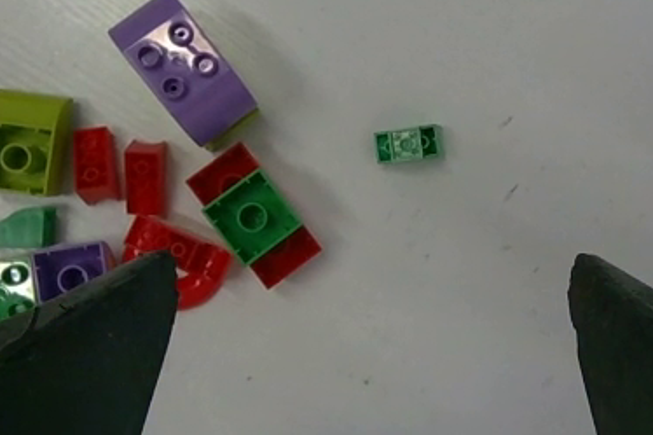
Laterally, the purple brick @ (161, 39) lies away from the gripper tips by 4 inches left.
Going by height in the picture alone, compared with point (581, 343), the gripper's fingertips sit higher.
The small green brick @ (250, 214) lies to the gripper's left.
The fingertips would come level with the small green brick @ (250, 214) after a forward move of 4 inches.
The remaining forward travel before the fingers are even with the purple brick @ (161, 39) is 6 inches.
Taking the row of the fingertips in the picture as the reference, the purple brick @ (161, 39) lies above it.
